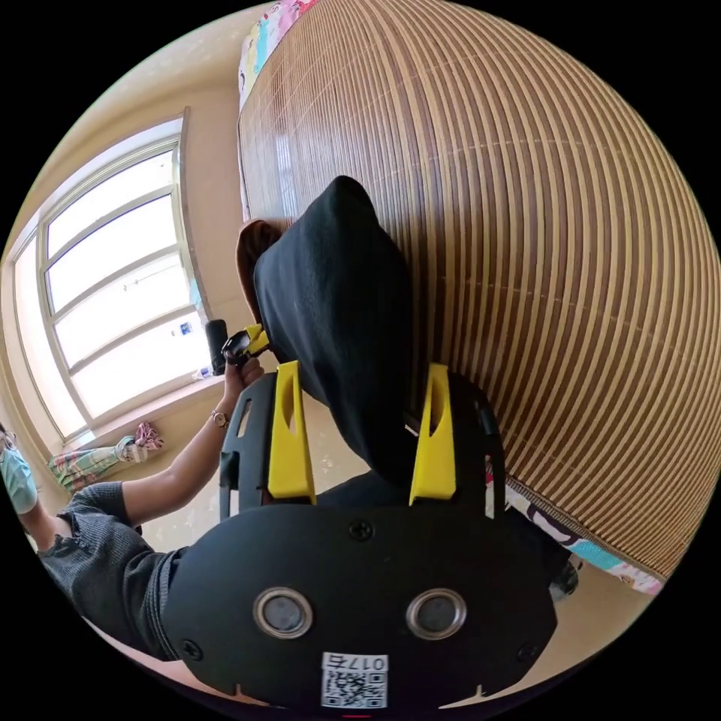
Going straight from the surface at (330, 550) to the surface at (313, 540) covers 0.5 centimeters.
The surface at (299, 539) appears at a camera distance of 4.1 centimeters.
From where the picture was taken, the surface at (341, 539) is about 4.2 centimeters away.
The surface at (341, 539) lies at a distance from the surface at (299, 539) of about 1.1 centimeters.
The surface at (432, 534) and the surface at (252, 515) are 4.8 centimeters apart.
